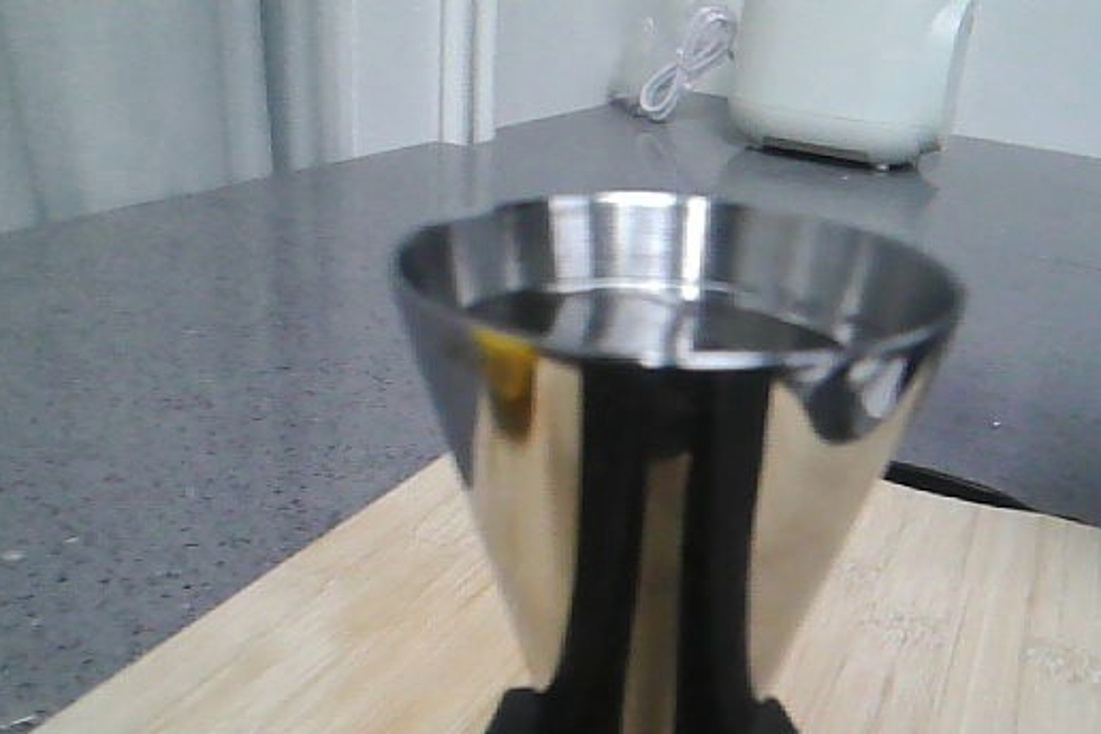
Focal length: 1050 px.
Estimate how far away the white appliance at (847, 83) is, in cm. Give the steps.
Real size ≈ 19.8 cm
Endpoints: (735, 83), (956, 83)
Size in pixels = 956 - 735 = 221 px
Distance from the camera = focal length · real size / size in pixels = 1050 · 19.8 / 221 = 94.1 cm
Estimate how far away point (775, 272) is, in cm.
10.8
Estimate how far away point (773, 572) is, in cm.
8.2
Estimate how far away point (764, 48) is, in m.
0.95
